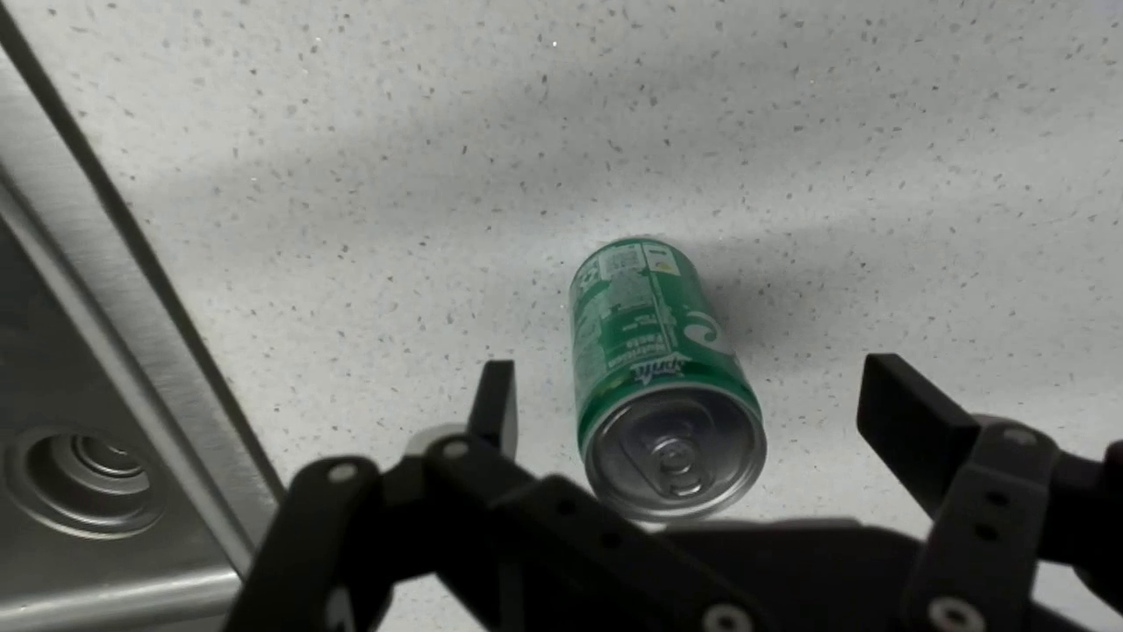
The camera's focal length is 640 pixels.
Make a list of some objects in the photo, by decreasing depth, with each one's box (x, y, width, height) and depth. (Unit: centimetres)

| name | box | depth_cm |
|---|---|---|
| stainless steel sink | [0, 11, 282, 621] | 51.9 |
| green soda can | [569, 238, 197, 283] | 18.5 |

